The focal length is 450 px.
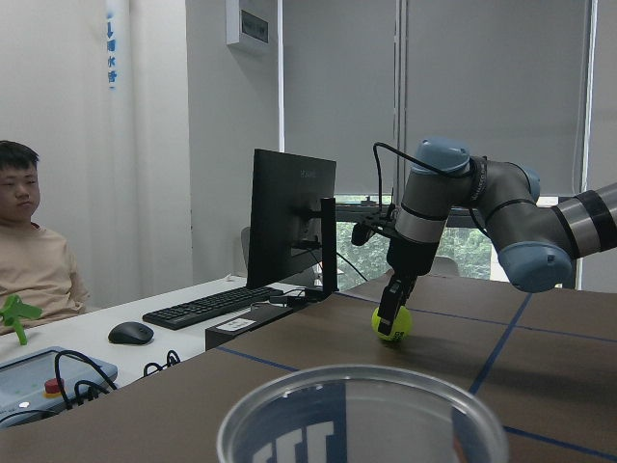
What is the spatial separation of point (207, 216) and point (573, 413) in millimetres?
2031

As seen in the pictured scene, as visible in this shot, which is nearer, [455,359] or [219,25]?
[455,359]

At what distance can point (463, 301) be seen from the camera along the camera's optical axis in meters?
1.03

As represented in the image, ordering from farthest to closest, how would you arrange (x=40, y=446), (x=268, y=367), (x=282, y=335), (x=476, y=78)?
1. (x=476, y=78)
2. (x=282, y=335)
3. (x=268, y=367)
4. (x=40, y=446)

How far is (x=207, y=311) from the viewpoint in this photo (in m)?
1.24

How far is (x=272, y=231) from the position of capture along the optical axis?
3.463ft

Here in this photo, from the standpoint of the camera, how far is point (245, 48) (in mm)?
2491

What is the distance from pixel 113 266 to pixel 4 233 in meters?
0.85

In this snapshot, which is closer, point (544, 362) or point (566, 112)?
point (544, 362)

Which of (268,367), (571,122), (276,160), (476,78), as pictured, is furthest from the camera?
(476,78)

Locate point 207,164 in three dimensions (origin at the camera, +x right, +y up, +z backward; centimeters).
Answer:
(-52.6, 36.0, -233.6)

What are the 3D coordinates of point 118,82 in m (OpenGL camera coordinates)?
(-0.952, 0.754, -2.234)

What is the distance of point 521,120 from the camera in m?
2.24

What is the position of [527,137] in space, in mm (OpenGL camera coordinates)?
(1096, 479, -2235)

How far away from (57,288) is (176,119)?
103.2 centimetres

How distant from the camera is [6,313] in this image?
0.99 metres

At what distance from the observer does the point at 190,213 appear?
2.25 metres

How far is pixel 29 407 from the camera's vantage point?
0.69 meters

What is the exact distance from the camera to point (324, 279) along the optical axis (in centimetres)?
120.5

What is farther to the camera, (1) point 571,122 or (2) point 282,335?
(1) point 571,122

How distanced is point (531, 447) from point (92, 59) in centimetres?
252.8

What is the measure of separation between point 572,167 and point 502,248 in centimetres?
188.0

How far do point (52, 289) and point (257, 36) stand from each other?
174.0cm
